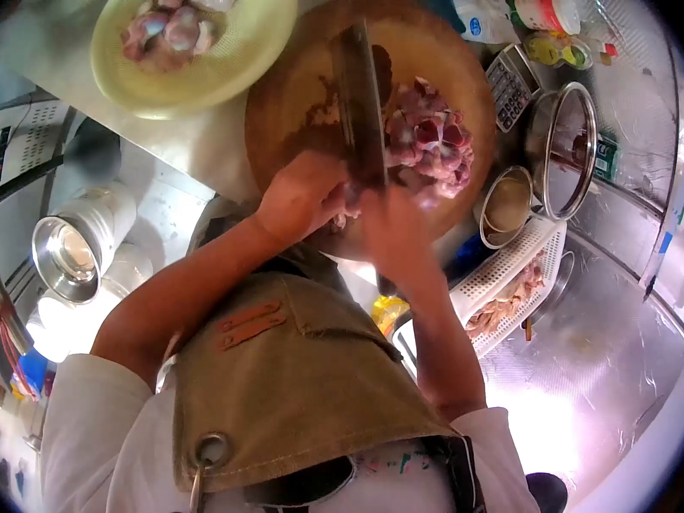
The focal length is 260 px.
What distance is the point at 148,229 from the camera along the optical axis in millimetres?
973

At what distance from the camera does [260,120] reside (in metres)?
0.279

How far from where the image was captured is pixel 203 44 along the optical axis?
0.214 meters

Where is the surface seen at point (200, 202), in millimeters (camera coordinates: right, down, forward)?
(-671, -254, 1107)

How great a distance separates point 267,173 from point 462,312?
0.479 metres

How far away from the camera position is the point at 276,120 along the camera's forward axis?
0.933 ft

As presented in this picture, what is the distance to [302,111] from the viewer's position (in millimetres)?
286

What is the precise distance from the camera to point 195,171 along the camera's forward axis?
1.039 ft

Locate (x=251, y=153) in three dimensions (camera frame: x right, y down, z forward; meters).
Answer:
(-0.113, -0.128, 0.298)

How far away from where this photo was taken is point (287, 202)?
0.917 feet

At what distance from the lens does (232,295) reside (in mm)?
278

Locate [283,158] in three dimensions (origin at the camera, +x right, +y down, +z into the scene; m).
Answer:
(-0.073, -0.124, 0.313)

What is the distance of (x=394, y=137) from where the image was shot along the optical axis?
333mm
